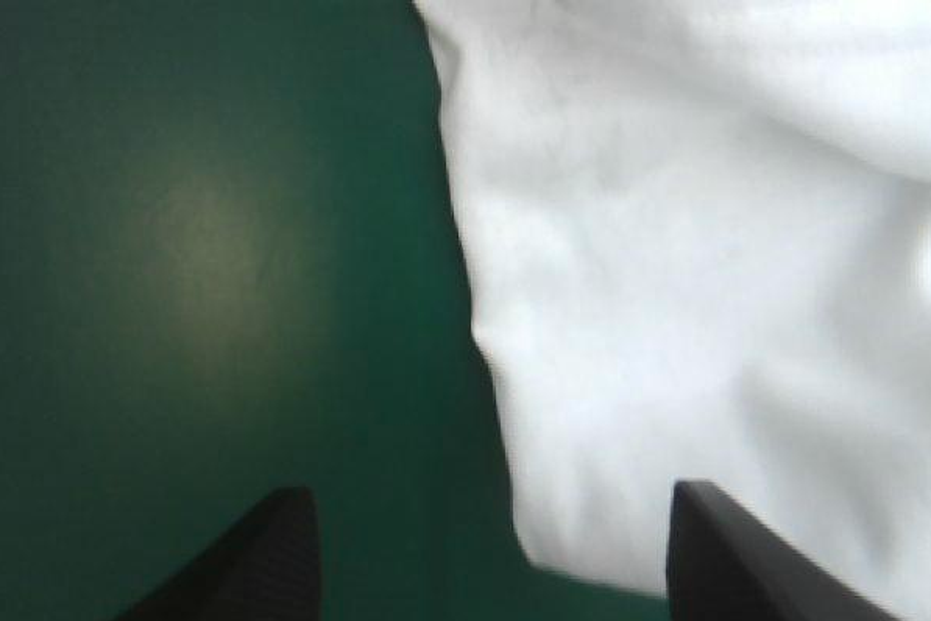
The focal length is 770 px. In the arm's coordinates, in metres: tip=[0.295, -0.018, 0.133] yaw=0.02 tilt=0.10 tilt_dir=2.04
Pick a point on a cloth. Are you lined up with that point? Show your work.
Cloth: at (722, 209)
Spot straight below the gripper: (502, 410)
Error right in the image: about 0.047 m
Error up in the image: about 0.043 m
Image right, in the arm's axes = (cos(yaw), sin(yaw)) = (cos(0.02), sin(0.02)) = (1.000, 0.020)
Image up, in the arm's axes = (-sin(yaw), cos(yaw)) = (-0.020, 1.000)
Move = error right * image right + error up * image up = 0.047 * (1.000, 0.020) + 0.043 * (-0.020, 1.000) = (0.046, 0.044) m
Target = tip + move = (0.295, -0.018) + (0.046, 0.044) = (0.341, 0.026) m
Length of the move = sqrt(0.046^2 + 0.044^2) = 0.064 m
Lined up (within 0.02 m)? 0.064 >= 0.02, so no
